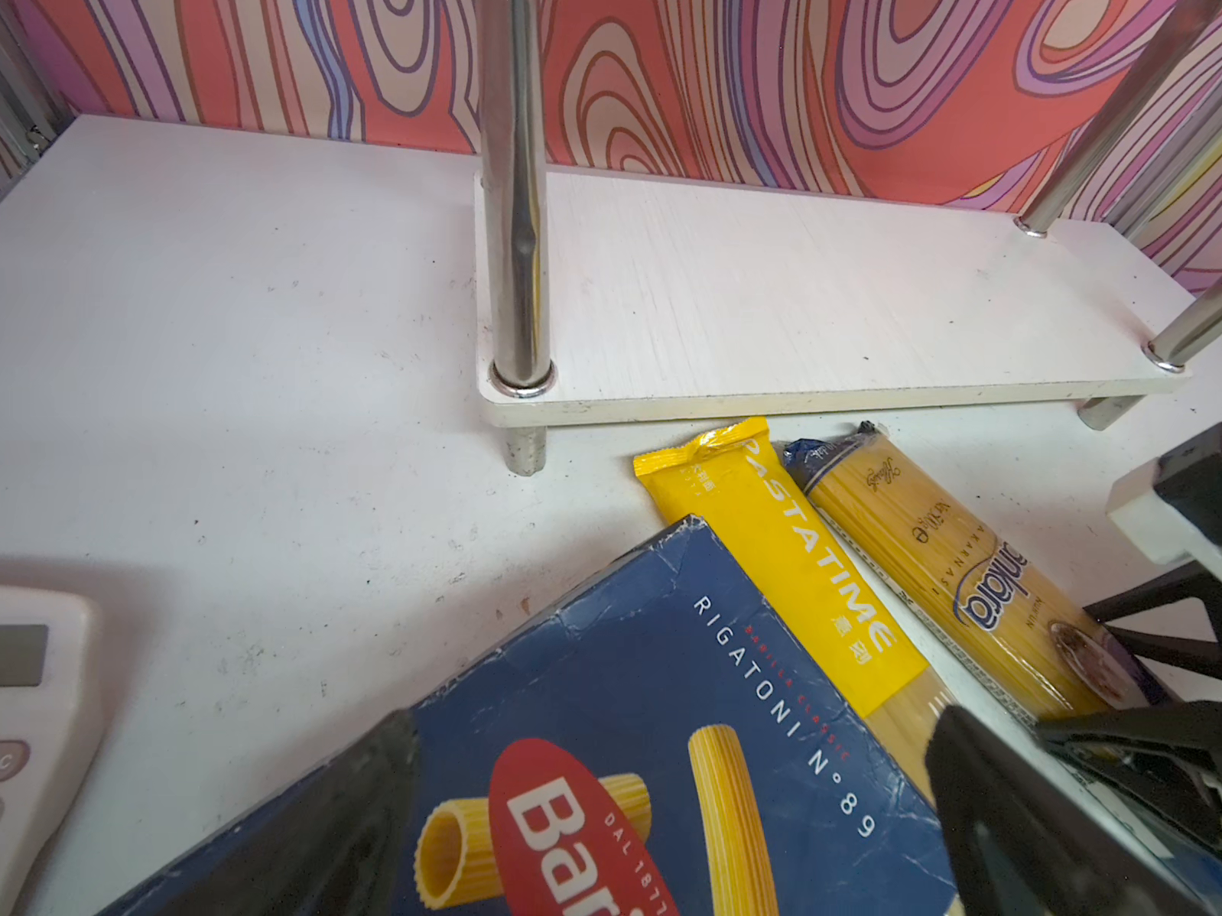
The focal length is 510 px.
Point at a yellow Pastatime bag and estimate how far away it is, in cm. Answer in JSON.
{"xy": [724, 479], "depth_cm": 27.9}
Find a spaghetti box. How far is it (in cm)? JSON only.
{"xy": [643, 766], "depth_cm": 15.9}
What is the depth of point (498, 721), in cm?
15.4
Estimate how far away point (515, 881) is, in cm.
13.4
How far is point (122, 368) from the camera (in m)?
0.275
